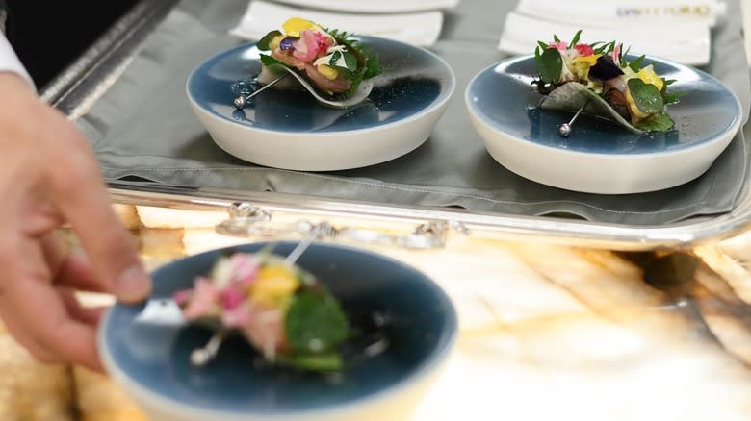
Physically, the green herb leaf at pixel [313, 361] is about 1.2 inches in length.
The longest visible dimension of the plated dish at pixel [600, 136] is 6.3 inches.
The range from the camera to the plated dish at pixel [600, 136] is 33.7 inches.
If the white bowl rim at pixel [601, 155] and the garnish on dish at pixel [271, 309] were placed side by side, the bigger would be the white bowl rim.
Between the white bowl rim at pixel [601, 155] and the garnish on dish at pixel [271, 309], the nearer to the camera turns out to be the garnish on dish.
